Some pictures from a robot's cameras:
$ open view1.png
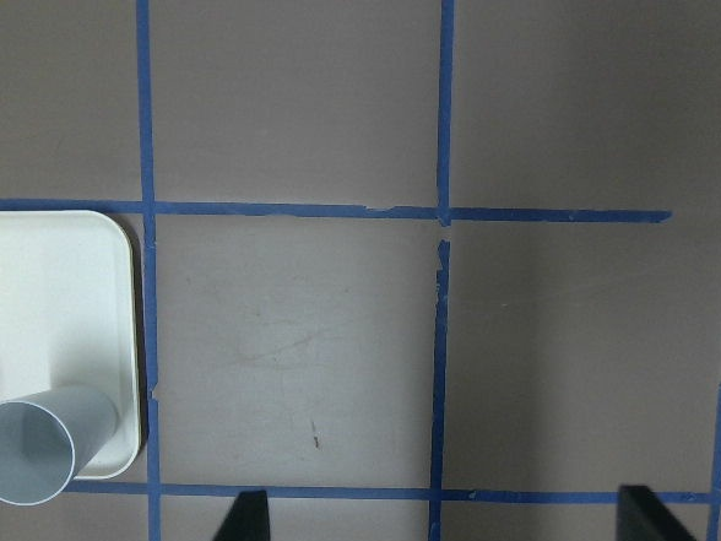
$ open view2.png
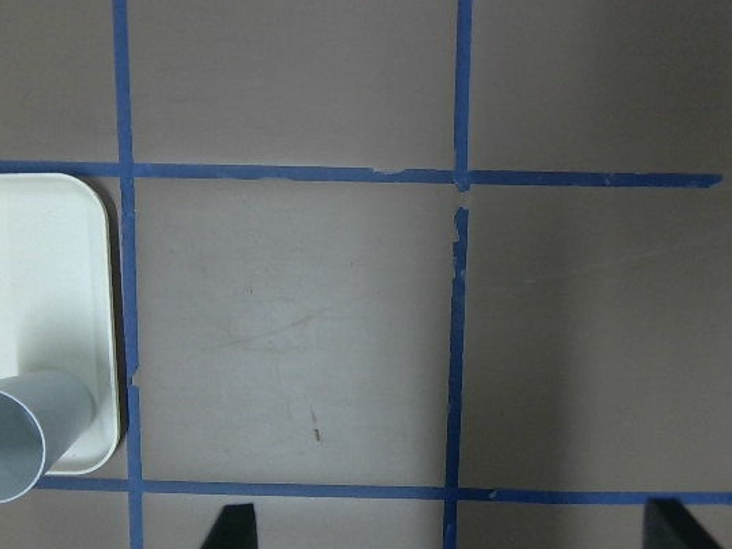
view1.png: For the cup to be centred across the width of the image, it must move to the right.
